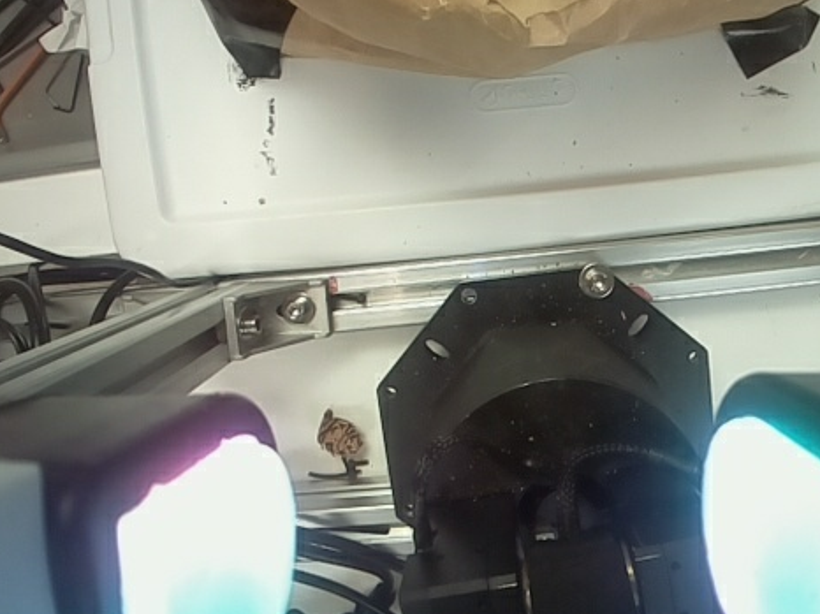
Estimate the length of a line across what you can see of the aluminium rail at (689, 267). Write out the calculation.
Actual size ≈ 2.9 cm
Opposite edges: (686, 234), (692, 297)
Size in the image = √((692 - 686)² + (297 - 234)²) = 63 px
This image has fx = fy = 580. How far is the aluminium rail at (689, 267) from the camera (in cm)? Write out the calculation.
Distance from the camera = focal length · actual size / size in the image = 580 · 2.9 / 63 = 26.7 cm
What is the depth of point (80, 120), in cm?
28.5
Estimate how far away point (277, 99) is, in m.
0.275
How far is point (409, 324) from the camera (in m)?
0.273
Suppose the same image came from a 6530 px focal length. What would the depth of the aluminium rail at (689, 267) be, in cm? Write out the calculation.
Distance from the camera = focal length · actual size / size in the image = 6530 · 2.9 / 63 = 300.6 cm
